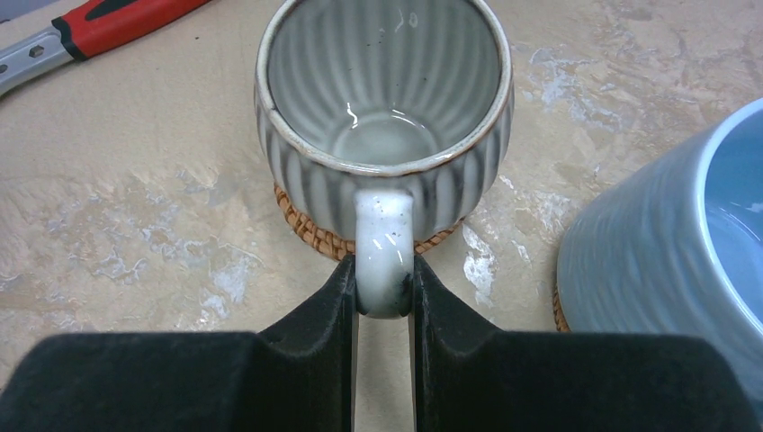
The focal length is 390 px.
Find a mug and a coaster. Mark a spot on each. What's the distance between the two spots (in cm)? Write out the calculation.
Mug: at (385, 83), depth ≈ 17.1 cm
Coaster: at (560, 321), depth ≈ 17.8 cm
Gap in the image plane ≈ 13.3 cm
Depth gap = 17.8 - 17.1 = 0.7 cm
Straight-line distance = sqrt(gap in the image plane^2 + depth gap^2) = sqrt(13.3^2 + 0.7^2) = 13.3 cm
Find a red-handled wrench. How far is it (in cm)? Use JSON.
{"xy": [107, 22], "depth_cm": 22.8}
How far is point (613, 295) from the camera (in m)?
0.133
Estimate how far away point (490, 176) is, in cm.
14.3
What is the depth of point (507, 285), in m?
0.188
